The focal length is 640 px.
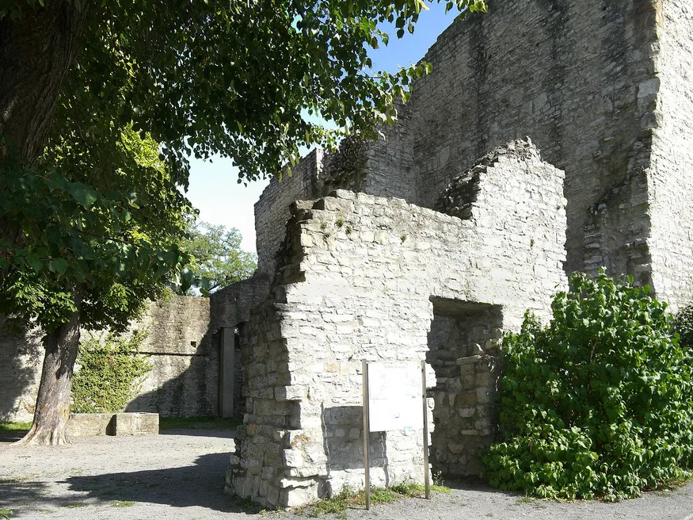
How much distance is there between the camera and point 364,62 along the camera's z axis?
6967 mm

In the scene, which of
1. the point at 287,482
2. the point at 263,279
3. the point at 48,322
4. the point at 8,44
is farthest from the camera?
the point at 263,279

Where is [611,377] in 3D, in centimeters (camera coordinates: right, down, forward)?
(280, 124, 687)

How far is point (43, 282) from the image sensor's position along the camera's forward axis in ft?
35.0

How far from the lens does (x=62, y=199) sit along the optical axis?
4318 millimetres

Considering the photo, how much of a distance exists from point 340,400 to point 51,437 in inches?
318

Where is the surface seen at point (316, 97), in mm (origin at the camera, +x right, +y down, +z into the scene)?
(-353, -1893, 7521)

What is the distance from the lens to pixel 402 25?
6.29 m

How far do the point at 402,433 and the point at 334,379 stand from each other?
1067 mm

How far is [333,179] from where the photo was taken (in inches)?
656

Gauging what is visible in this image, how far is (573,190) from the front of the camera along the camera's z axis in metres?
12.6

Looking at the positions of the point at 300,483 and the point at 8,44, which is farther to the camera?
the point at 300,483

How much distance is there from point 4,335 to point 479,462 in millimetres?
13029

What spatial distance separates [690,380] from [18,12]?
7599 millimetres

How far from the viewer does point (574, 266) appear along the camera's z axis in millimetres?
12162

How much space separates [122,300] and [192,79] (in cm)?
664

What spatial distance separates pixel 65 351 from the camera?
41.4ft

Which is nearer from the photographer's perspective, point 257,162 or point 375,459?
point 375,459

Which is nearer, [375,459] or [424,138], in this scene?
[375,459]

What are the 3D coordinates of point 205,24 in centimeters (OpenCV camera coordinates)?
(-153, -256, 696)

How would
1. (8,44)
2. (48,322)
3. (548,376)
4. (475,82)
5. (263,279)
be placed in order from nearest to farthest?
(8,44) → (548,376) → (48,322) → (475,82) → (263,279)

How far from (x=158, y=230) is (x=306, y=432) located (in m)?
3.96

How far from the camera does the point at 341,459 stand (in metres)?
6.25
